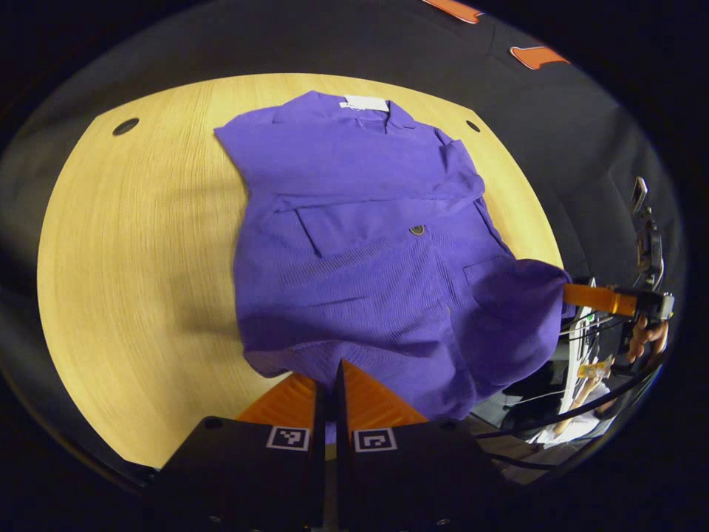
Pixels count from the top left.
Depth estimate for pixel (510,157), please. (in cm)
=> 58.9 cm.
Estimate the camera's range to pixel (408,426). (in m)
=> Roughly 0.068 m from the viewpoint.
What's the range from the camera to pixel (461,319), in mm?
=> Depth: 304 mm.
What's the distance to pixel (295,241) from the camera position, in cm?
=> Roughly 25.0 cm from the viewpoint.
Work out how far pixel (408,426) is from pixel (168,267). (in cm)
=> Just about 26.9 cm.
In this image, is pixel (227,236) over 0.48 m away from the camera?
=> Nope
